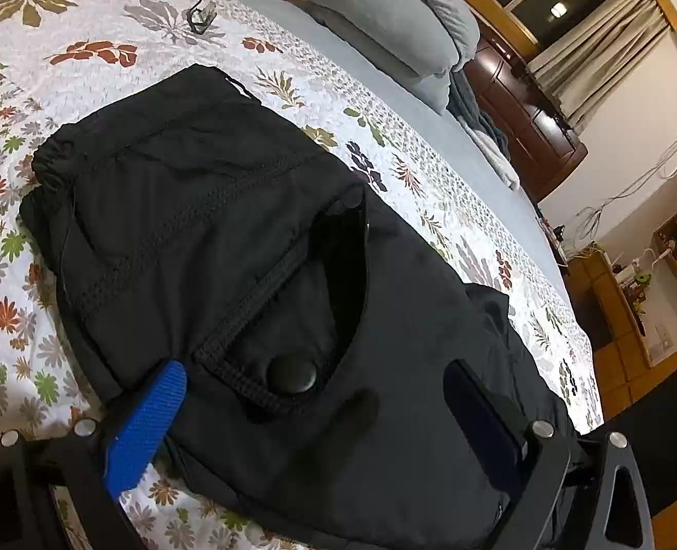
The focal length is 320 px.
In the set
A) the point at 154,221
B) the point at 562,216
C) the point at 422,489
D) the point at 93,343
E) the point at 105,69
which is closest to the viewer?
the point at 93,343

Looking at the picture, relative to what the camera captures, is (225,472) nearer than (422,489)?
Yes

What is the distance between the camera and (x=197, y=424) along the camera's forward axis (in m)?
0.095

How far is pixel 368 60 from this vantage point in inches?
37.31

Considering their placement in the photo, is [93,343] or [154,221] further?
[154,221]

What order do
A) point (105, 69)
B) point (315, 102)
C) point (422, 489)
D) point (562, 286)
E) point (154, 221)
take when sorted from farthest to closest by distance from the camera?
1. point (562, 286)
2. point (315, 102)
3. point (105, 69)
4. point (422, 489)
5. point (154, 221)

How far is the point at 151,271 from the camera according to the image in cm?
9.9

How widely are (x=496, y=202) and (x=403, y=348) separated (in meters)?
0.886

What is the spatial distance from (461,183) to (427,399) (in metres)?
0.672

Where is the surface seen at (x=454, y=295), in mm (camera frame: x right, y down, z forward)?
(85, 15, 221)

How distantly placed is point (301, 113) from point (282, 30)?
42.0 centimetres

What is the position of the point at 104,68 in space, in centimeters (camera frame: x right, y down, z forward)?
(-17.5, -16.1, 15.3)

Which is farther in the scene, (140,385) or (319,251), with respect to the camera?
(319,251)

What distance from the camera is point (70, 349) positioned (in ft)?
0.299

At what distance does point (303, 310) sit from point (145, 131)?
0.107m

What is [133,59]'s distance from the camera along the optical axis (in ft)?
0.590

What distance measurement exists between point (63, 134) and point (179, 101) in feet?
0.218

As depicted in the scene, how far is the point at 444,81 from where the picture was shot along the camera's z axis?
1.016 meters

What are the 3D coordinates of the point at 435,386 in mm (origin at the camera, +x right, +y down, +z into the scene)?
(54, 61, 160)

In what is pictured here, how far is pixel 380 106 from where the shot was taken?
2.070ft

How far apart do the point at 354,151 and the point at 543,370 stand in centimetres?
45.9

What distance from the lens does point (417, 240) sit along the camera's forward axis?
226mm

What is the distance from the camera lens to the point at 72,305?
0.253 feet
